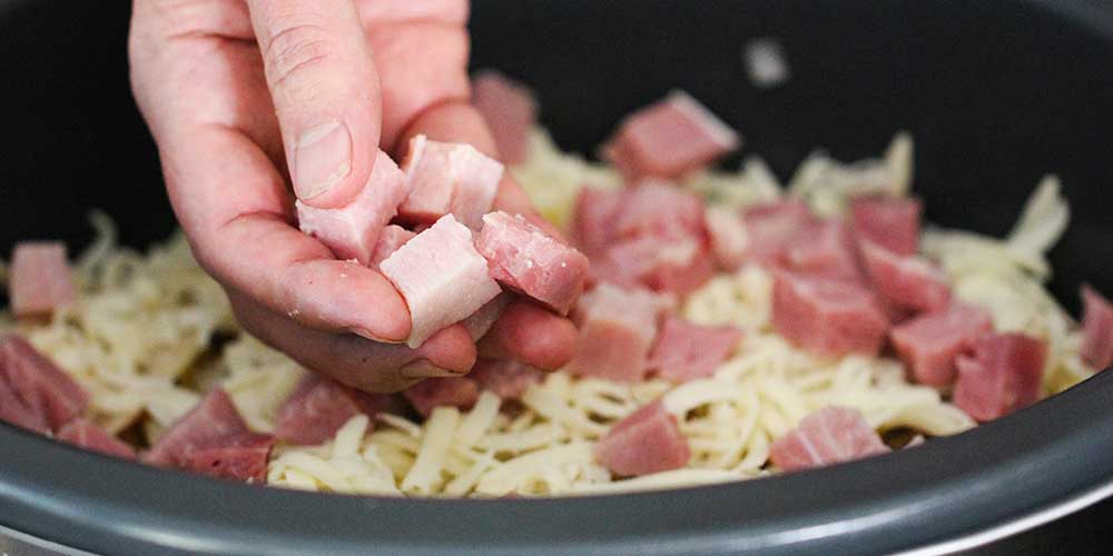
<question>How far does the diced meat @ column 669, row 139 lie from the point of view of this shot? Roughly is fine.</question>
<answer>35 cm.</answer>
